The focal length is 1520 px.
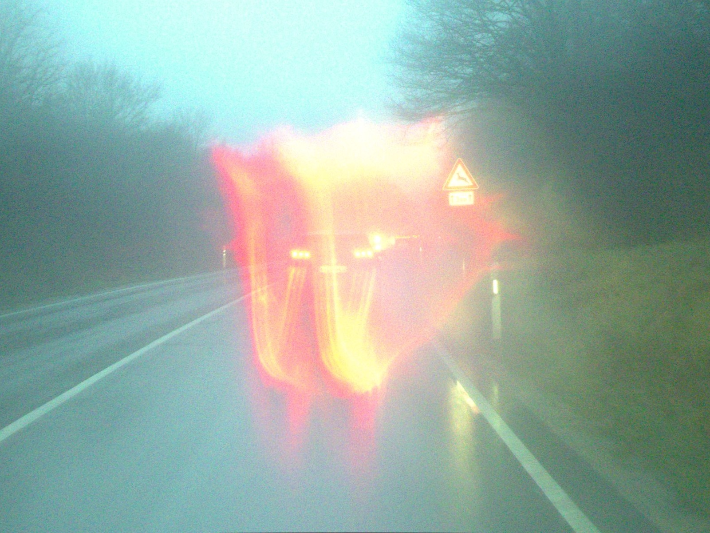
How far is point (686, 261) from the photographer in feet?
74.7

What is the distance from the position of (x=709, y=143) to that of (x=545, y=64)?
4.76 m

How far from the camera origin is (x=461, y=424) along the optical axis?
35.5 m

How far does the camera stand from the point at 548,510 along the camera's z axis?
28.1ft

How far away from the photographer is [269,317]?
85.5ft

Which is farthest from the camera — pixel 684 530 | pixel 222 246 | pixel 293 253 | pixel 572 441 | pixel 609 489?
pixel 222 246

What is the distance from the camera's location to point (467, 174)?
3531 cm

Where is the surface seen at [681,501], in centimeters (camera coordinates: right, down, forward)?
(194, 138, 907)

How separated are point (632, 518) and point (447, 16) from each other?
27416mm

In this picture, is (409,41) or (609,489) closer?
(609,489)

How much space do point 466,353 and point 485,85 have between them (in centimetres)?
621

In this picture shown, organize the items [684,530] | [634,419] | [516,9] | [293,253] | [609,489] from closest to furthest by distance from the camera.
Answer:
1. [684,530]
2. [609,489]
3. [634,419]
4. [293,253]
5. [516,9]

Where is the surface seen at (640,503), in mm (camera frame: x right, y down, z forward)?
(1664, 1374, 8901)

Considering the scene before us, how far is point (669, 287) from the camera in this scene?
21.1 meters

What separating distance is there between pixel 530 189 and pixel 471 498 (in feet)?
23.7

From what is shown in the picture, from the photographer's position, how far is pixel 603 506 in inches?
315

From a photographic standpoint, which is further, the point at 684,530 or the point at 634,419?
the point at 634,419

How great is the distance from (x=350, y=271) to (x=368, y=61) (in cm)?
1032

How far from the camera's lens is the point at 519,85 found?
35133 millimetres

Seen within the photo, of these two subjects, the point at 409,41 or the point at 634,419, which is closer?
the point at 634,419

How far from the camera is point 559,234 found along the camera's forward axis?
116 ft

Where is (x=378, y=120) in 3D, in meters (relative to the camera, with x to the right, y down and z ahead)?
(0.55, -3.37, 35.38)

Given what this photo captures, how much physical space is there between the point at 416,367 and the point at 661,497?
86.6ft
